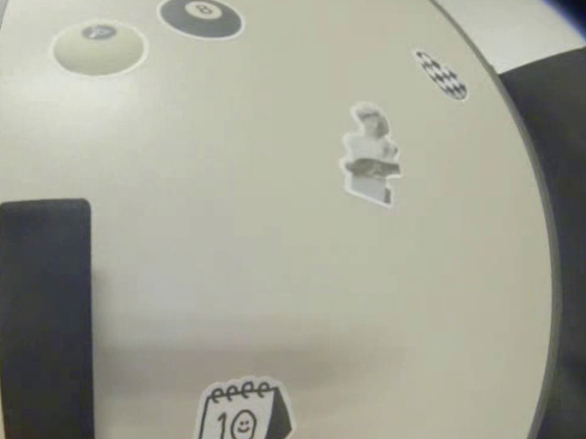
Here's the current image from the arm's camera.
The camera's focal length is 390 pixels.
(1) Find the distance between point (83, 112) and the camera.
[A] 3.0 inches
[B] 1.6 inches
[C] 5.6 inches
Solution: C
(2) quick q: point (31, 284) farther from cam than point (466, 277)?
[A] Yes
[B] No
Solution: B
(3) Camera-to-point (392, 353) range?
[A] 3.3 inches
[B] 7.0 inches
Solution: B
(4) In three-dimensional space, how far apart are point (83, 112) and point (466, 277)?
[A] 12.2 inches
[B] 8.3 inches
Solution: B
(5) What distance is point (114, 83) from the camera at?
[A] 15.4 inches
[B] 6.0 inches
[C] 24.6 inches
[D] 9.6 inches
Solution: B
